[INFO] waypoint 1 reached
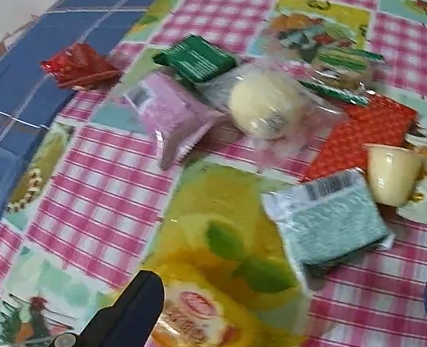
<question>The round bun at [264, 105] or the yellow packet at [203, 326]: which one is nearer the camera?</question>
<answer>The yellow packet.</answer>
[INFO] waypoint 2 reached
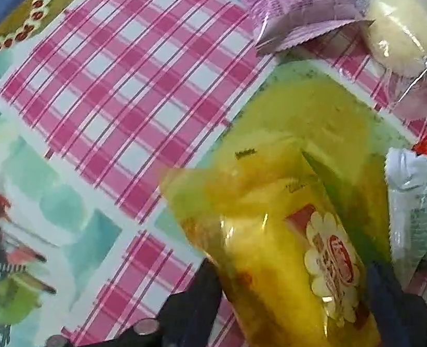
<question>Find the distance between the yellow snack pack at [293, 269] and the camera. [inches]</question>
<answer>Approx. 3.6 inches.</answer>
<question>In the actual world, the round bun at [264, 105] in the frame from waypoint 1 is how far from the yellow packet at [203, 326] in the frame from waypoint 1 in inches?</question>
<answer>Approx. 6.0 inches.</answer>
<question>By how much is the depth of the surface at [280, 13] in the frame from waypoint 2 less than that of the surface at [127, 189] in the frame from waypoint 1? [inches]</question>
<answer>4.8 inches.</answer>
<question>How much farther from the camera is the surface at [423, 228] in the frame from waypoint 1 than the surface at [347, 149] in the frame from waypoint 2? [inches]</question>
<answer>1.6 inches.</answer>
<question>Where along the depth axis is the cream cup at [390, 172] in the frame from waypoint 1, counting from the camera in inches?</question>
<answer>Approx. 7.3 inches.</answer>
